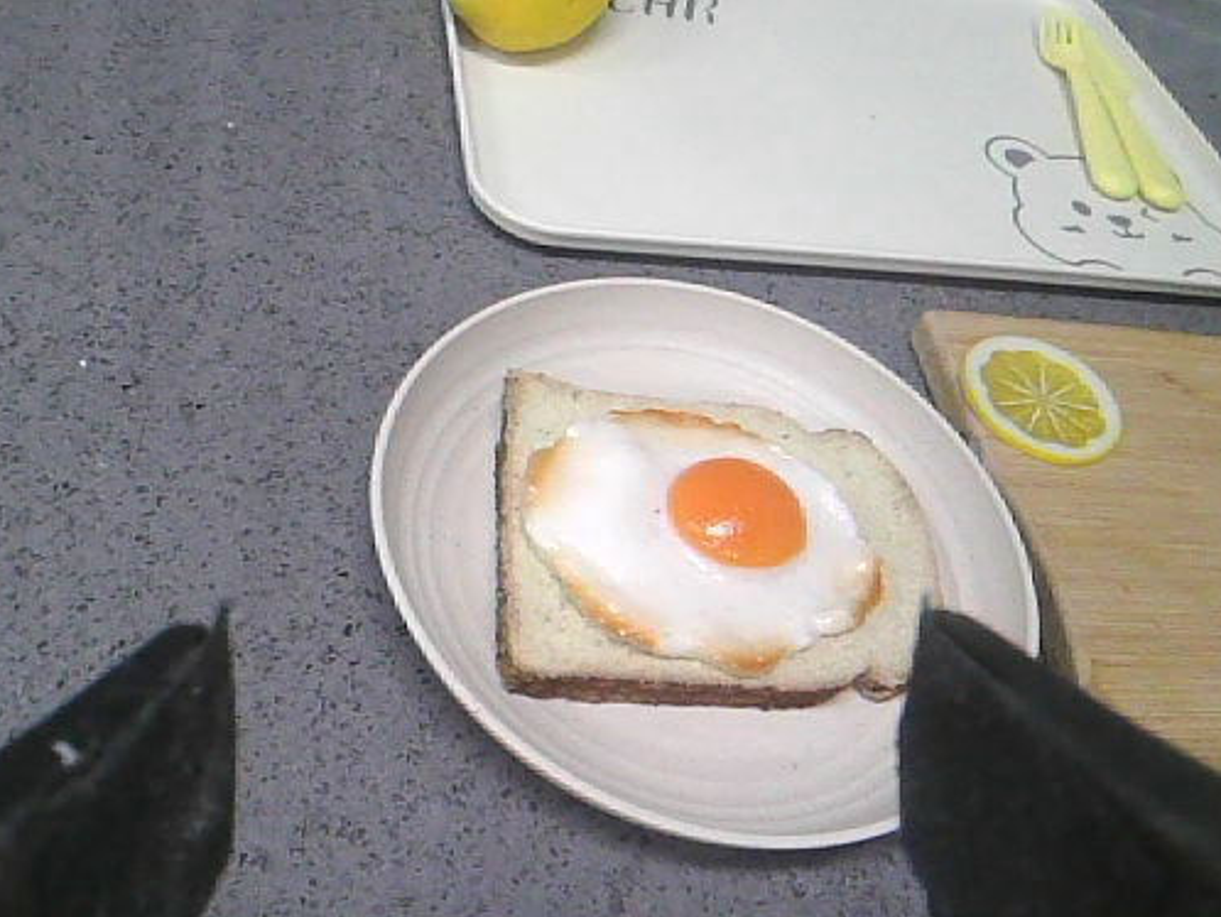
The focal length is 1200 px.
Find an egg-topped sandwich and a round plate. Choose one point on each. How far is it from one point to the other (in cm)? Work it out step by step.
Egg-topped sandwich: at (707, 540), depth: about 34.3 cm
Round plate: at (430, 494), depth: about 35.6 cm
Gap in the image plane: about 8.2 cm
Depth gap = 35.6 - 34.3 = 1.3 cm
Total distance = sqrt(gap in the image plane^2 + depth gap^2) = sqrt(8.2^2 + 1.3^2) = 8.3 cm
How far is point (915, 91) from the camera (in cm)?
59.2
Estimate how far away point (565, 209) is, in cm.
47.0
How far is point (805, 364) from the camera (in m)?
0.41
